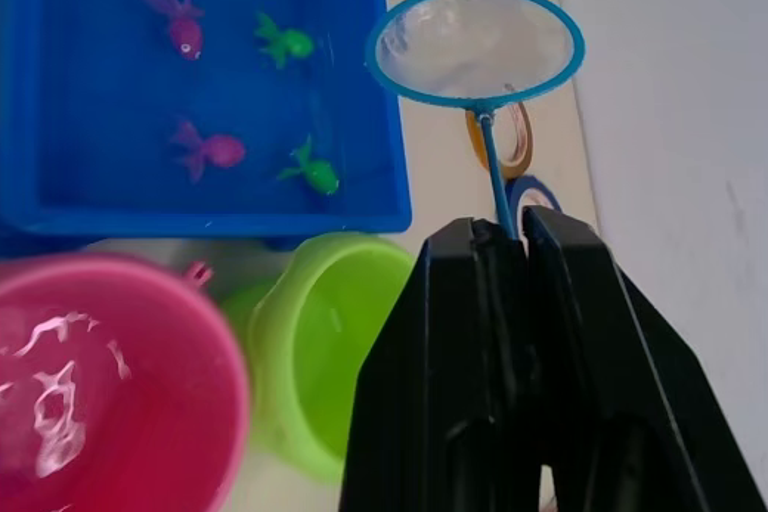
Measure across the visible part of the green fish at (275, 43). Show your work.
True size ≈ 2.9 cm
Endpoints: (255, 33), (303, 57)
Size in the image = √((303 - 255)² + (57 - 33)²) = 54 px
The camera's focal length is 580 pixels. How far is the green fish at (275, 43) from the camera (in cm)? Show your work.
Depth = focal length × true size / size in the image = 580 × 2.9 / 54 = 31.1 cm
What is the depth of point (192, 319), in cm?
20.6
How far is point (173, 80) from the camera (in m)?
0.282
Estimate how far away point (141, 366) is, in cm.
22.2
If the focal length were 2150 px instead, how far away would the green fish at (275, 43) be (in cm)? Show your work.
Depth = focal length × true size / size in the image = 2150 × 2.9 / 54 = 115.5 cm
